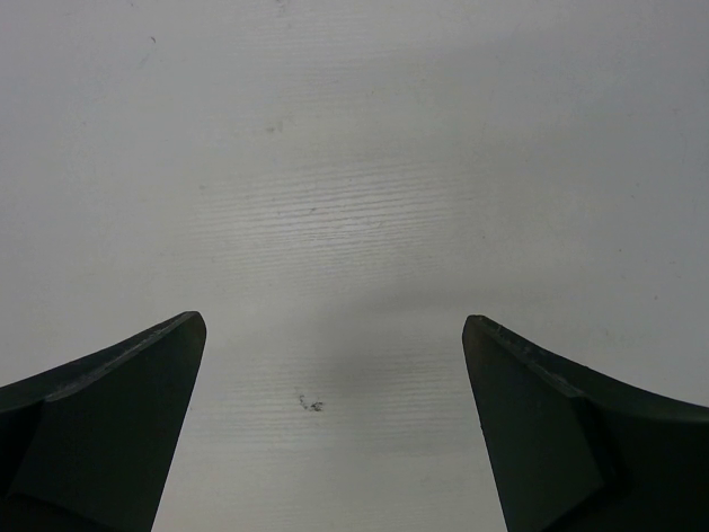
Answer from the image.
The z-distance from the camera to the spot at (345, 162) is 0.288 meters.
The distance from the camera to the spot at (594, 319) is 0.285 meters.
From the matte white table near (354, 165) to the spot at (475, 59) it is 0.104 meters.
In camera coordinates, the spot at (662, 132) has a depth of 0.284 meters.
The spot at (294, 337) appears at a camera distance of 0.288 meters.
The direct distance between the spot at (626, 40) and the spot at (662, 132) works out to 0.064 meters.
Taking depth into account, the spot at (507, 15) and the spot at (594, 319) are 0.205 meters apart.
The distance of the spot at (294, 337) from the spot at (345, 162) is about 0.119 meters.
